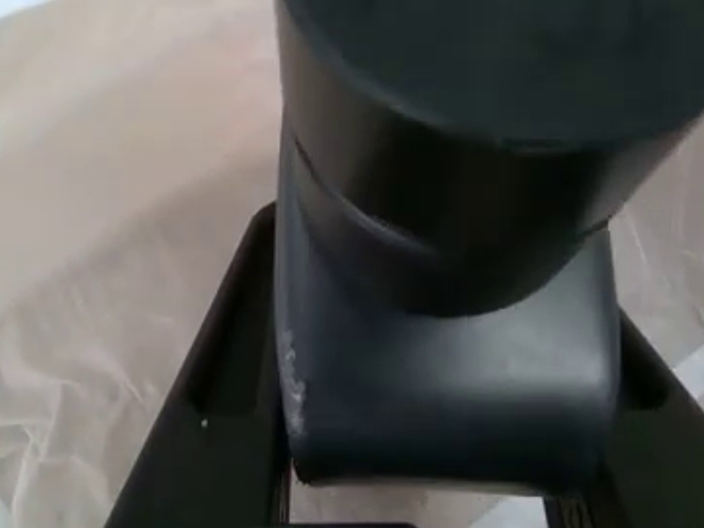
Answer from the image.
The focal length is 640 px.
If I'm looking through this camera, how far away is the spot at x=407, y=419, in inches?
2.7 inches
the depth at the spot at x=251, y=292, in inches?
3.9 inches
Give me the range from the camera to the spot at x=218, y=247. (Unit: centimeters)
16.7 centimeters
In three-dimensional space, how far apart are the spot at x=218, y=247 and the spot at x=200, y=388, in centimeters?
8.5 centimeters
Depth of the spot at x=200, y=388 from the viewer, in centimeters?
8.6 centimeters
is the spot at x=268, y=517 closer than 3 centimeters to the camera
no
